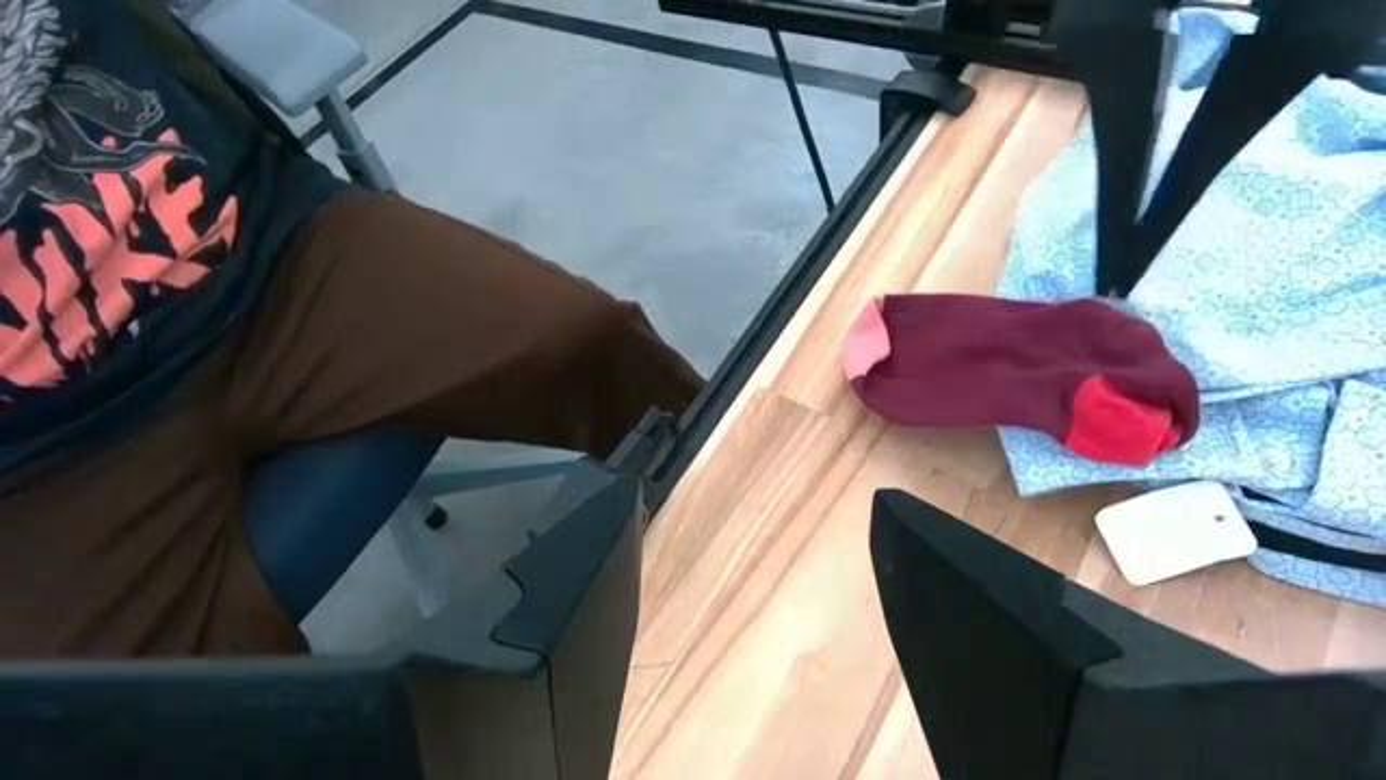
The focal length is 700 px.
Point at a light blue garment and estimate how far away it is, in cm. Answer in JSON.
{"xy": [1278, 239], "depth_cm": 30.4}
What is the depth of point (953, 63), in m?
0.503
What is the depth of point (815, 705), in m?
0.300
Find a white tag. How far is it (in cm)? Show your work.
Position in the image: (1177, 527)
Edges: (1164, 489), (1187, 571)
Span in the image = sqrt((1187 - 1164)^2 + (571 - 489)^2) = 85 px
Physical span ≈ 3.5 cm
Depth = focal length * physical span / span in the image = 700 * 3.5 / 85 = 28.8 cm
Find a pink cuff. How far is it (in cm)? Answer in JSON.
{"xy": [867, 343], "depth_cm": 35.8}
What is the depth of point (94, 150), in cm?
51.3
